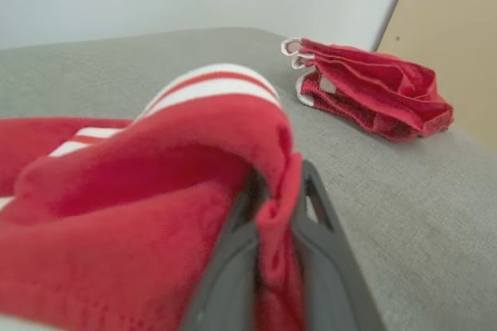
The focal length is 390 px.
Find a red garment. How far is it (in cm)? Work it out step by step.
Location: (365, 86)
Endpoints: (354, 121), (378, 52)
Size in the image = sqrt((378 - 354)**2 + (121 - 52)**2) = 73 px
True size ~ 6.1 cm
Distance = focal length * true size / size in the image = 390 * 6.1 / 73 = 32.6 cm
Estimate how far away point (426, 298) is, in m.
0.20
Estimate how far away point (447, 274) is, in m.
0.22
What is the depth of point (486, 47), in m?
1.09
